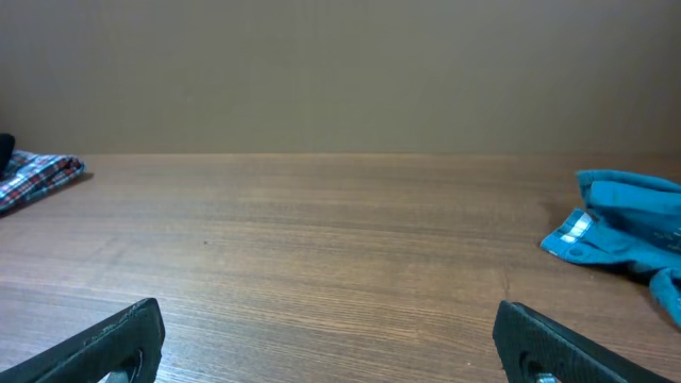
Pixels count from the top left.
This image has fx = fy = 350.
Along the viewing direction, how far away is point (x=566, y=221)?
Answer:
~0.366 m
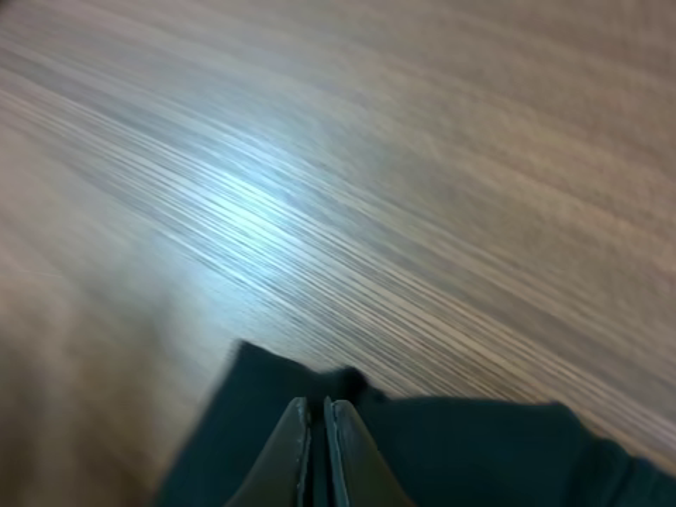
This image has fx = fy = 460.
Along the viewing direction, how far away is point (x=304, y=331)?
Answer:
~0.217 m
